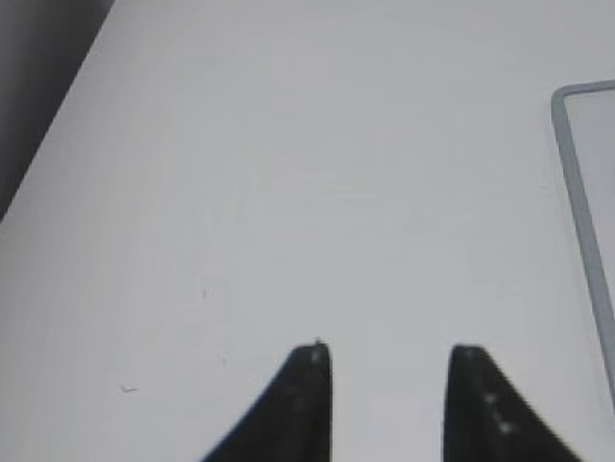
Which is at less depth: the point at [582, 108] or the point at [0, 88]?
Looks like the point at [582, 108].
Distance of the point at [492, 70] from the lens? Measure in mm.
The point at [492, 70] sits about 494 millimeters away.
What's the z-distance of the point at [222, 158] from the camera? Measure in mm.
Looks like 503 millimeters.
how far the point at [15, 342] from the point at [0, 88]
Measure in mm.
About 209 millimeters.
From this vantage point, how far off is the point at [181, 216]? Measure in mm.
Roughly 478 millimeters.
